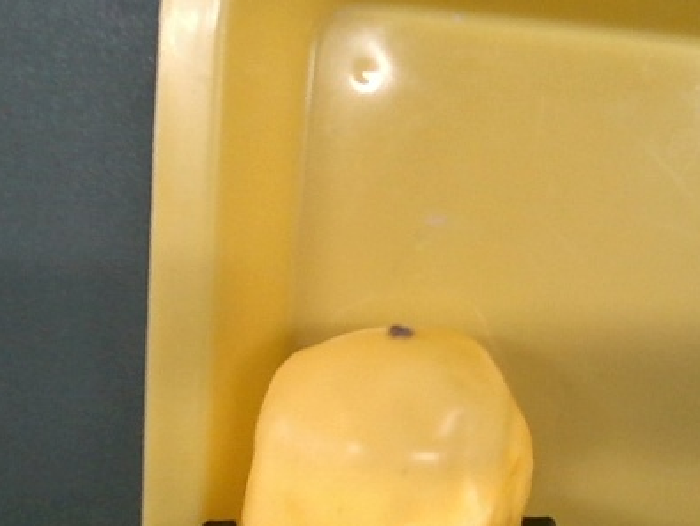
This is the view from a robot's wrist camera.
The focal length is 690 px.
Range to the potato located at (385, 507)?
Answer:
Around 12.3 centimeters
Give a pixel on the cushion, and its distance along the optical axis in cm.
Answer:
Not in the image
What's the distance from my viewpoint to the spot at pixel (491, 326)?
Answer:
Around 16.4 centimeters
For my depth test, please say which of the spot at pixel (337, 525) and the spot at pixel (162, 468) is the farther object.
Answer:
The spot at pixel (162, 468)
